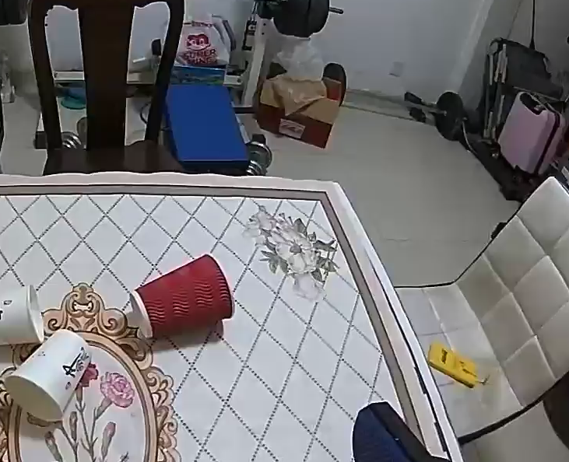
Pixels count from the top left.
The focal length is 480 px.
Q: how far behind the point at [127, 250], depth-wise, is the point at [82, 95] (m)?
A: Approx. 1.59 m
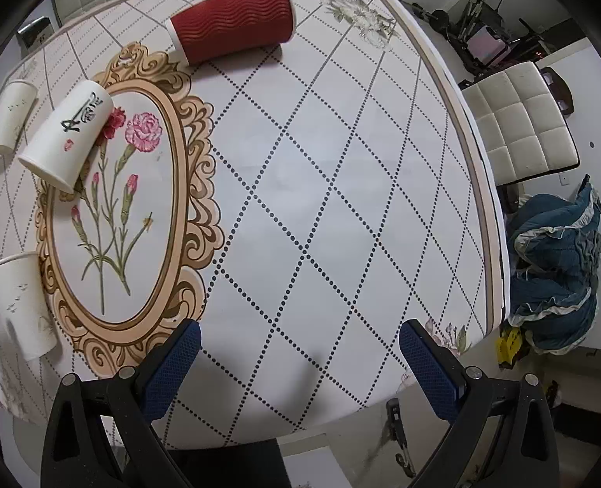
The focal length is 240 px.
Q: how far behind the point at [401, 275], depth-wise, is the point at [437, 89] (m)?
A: Approx. 0.04 m
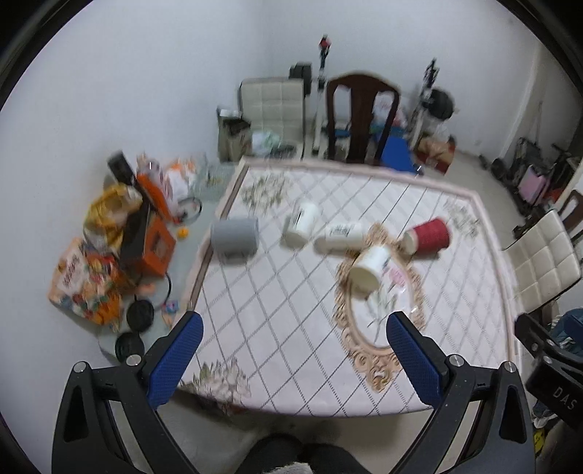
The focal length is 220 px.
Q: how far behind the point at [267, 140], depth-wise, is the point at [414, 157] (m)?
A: Approx. 0.73 m
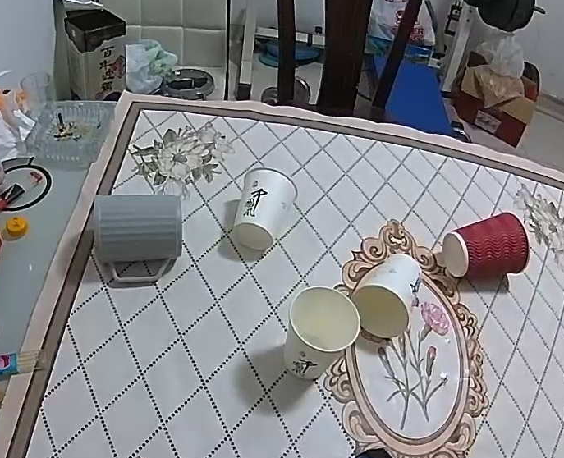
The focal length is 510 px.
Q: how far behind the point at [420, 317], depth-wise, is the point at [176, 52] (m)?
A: Approx. 0.86 m
